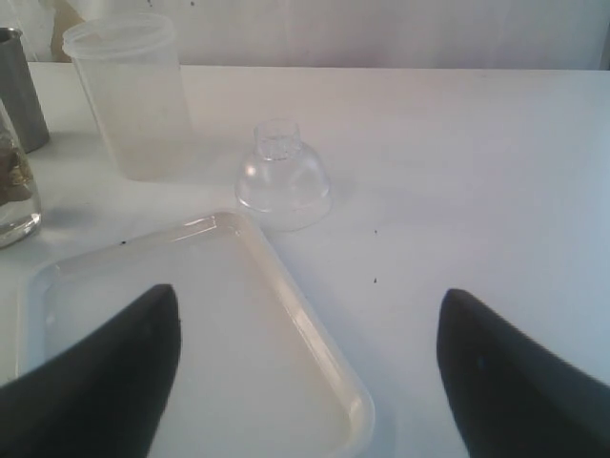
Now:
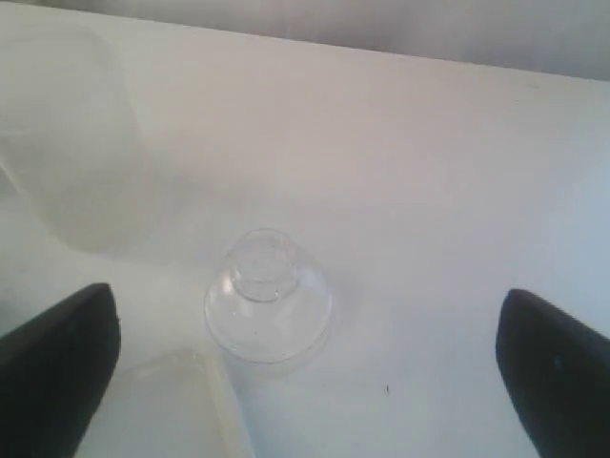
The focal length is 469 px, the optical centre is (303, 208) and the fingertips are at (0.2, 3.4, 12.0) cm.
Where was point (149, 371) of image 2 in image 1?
[194, 221]
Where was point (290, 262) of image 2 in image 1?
[296, 130]
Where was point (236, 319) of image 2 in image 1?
[259, 191]
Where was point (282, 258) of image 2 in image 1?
[290, 128]
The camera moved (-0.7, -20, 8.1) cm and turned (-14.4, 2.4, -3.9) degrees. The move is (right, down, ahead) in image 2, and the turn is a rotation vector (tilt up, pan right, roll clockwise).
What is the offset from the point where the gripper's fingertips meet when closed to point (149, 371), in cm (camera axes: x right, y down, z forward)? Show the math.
Match in image 1: (194, 221)
Lens distortion: small
Without the rotation = (194, 221) rotated by (14.4, -2.4, 3.9) degrees = (173, 92)
Shift in y = 92 - 371 = -279 px
Pixels from centre = 92 - 208 = -116 px
Depth = (focal length * move down - pixels from centre * move ahead) / shift = (469 * (-20) - (-116) * 8.1) / (-279) = (-9380 - (-939.6)) / (-279) = -8440.4 / (-279) = 30.3 cm
Right of the camera = (x - centre x) * depth / focal length = (149 - 303) * 30.3 / 469 = -9.9 cm
Down from the camera = (y - centre y) * depth / focal length = (371 - 208) * 30.3 / 469 = 10.5 cm
Offset = (right, down, depth) - fingertips = (-9.9, 10.5, 30.3) - (0.2, 3.4, 12.0) = (-10.1, 7.1, 18.3) cm
Would closing now pinch that exact spot? no
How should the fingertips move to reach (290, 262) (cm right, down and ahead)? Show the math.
Match in image 1: (296, 130)
Lens distortion: small
Without the rotation = (296, 130) rotated by (14.4, -2.4, 3.9) degrees = (285, 0)
Shift in y = 0 - 262 = -262 px
Pixels from centre = 0 - 208 = -208 px
Depth = (focal length * move down - pixels from centre * move ahead) / shift = (469 * (-20) - (-208) * 8.1) / (-262) = (-9380 - (-1684.8)) / (-262) = -7695.2 / (-262) = 29.4 cm
Right of the camera = (x - centre x) * depth / focal length = (290 - 303) * 29.4 / 469 = -0.8 cm
Down from the camera = (y - centre y) * depth / focal length = (262 - 208) * 29.4 / 469 = 3.4 cm
Offset = (right, down, depth) - fingertips = (-0.8, 3.4, 29.4) - (0.2, 3.4, 12.0) = (-1.0, 0.0, 17.4) cm
Would closing now pinch that exact spot? no
